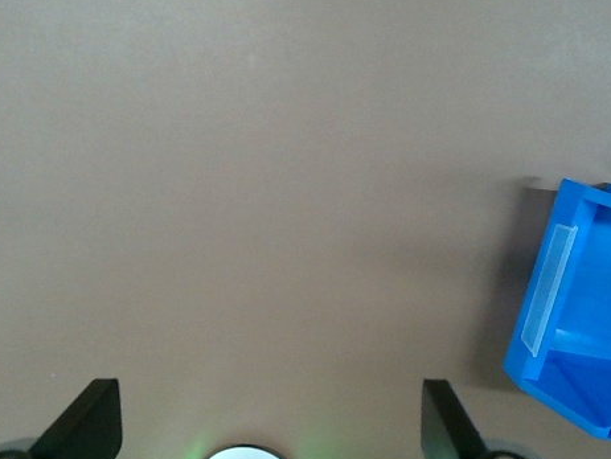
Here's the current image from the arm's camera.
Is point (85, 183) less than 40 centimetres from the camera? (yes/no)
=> no
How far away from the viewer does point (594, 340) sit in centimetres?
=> approx. 63.4 centimetres
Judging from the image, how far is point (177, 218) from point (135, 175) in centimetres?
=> approx. 7.1 centimetres
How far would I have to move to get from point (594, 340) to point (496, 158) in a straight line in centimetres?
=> approx. 26.7 centimetres
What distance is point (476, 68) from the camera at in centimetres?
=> approx. 55.4 centimetres
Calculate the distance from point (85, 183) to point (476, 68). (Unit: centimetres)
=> approx. 47.1 centimetres
